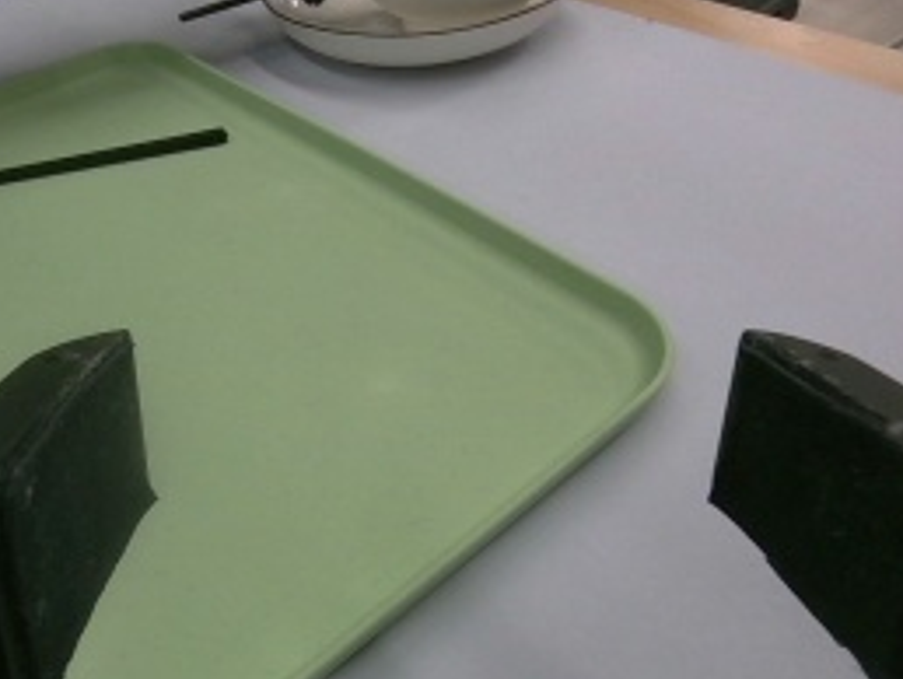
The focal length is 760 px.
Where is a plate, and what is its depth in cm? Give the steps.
Pixel: (351, 43)
Endpoints: (285, 24), (540, 24)
Size in pixels = 540 - 285 = 255 px
True size ~ 13.5 cm
Distance from the camera = focal length * true size / size in pixels = 760 * 13.5 / 255 = 40.2 cm
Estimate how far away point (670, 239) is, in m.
0.29
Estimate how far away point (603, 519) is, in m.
0.21
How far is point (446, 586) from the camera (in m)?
0.20
